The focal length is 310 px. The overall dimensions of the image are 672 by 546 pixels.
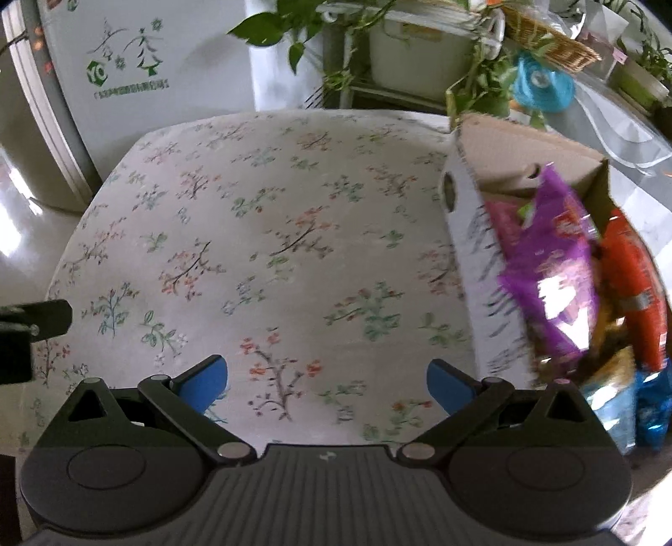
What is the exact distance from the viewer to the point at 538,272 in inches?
4.85

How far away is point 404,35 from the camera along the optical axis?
28.4 cm

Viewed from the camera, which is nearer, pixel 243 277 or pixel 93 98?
pixel 243 277

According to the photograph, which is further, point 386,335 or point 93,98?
point 93,98

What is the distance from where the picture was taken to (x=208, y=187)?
277 millimetres

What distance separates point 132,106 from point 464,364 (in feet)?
1.976

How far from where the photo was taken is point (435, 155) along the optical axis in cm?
32.7

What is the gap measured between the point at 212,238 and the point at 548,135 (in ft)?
1.025

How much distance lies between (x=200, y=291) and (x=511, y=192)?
0.972ft

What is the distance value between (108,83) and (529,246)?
0.641 meters

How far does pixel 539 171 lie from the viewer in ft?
0.777

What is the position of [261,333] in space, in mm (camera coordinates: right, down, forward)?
(-42, 30, 195)

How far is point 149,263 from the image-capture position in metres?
0.223

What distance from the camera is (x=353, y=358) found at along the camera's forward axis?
189mm

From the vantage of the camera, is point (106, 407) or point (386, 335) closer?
point (106, 407)

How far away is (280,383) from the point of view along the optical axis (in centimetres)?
17.9

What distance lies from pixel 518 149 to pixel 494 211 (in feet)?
0.235

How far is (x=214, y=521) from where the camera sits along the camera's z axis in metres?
0.036

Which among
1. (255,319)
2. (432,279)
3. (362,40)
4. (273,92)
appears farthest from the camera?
(362,40)

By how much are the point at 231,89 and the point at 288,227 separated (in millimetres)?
263

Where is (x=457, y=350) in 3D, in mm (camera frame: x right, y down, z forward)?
(87, 42, 192)

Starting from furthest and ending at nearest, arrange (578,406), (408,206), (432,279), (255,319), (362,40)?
(362,40), (408,206), (432,279), (255,319), (578,406)

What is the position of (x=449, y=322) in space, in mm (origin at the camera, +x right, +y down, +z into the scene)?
(85, 24, 203)
